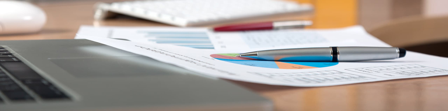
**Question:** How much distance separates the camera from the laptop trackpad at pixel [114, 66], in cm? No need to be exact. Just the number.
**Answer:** 40

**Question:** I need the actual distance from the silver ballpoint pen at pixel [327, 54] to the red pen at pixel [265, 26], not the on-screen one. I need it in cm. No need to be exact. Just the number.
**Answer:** 25

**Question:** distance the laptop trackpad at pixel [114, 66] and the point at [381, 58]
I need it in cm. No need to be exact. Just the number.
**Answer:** 22

